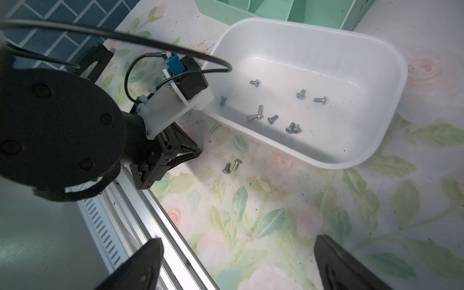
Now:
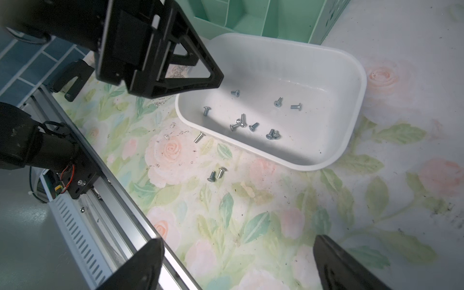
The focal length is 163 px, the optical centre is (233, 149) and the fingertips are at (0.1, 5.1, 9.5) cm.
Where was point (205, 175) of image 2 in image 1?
[219, 166]
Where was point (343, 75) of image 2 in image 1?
[378, 67]
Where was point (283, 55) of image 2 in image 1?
[310, 43]
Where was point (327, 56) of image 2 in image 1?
[361, 45]
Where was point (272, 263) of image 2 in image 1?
[285, 261]
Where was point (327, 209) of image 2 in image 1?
[348, 211]
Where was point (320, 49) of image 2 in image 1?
[354, 36]
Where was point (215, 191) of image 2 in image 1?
[229, 183]
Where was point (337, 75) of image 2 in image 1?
[370, 66]
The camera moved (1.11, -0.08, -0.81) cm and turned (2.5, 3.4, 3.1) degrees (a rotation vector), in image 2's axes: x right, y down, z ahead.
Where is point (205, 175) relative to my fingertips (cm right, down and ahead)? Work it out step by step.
In image 1: (219, 166)
Lens distortion: small
Without the rotation = (219, 166) rotated by (-2.5, -3.4, -3.1) degrees = (210, 174)
Shift in x = 210 - 205 = 5 px, too small to triangulate
Depth by eye ≈ 28.2 cm
Right of the camera ≈ -4.8 cm
Down from the camera ≈ 4.1 cm
Offset = (right, down, depth) - fingertips = (-4.8, 4.1, 28.2) - (0.1, 5.1, 9.5) = (-4.9, -1.0, 18.7) cm
Between the fingers? no
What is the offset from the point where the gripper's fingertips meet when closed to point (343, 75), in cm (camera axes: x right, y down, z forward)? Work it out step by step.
In image 1: (378, 67)
Lens distortion: small
Without the rotation = (378, 67) rotated by (-2.5, -3.4, -3.1) degrees = (355, 72)
Shift in x = 355 - 343 = 12 px
Pixels from centre = 355 - 233 = 122 px
Depth = (focal length · move right - pixels from centre · move ahead) / shift = (163 · 1.11 - 122 · (-0.81)) / 12 = (180.93 - (-98.82)) / 12 = 279.75 / 12 = 23.3 cm
Right of the camera ≈ 15.7 cm
Down from the camera ≈ -9.8 cm
Offset = (right, down, depth) - fingertips = (15.7, -9.8, 23.3) - (0.1, 5.1, 9.5) = (15.6, -14.9, 13.8) cm
Between the fingers? no
